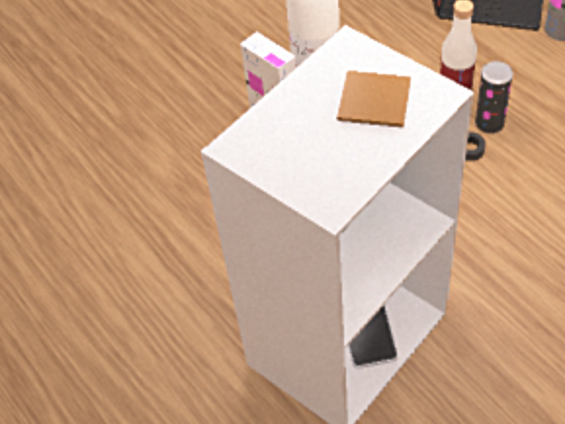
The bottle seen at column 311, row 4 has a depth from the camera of 1.57 metres.
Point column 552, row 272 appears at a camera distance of 1.49 metres.
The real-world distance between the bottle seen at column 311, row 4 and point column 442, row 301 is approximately 0.53 metres.
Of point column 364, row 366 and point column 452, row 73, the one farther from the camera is point column 452, row 73.
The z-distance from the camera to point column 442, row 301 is 1.43 metres.
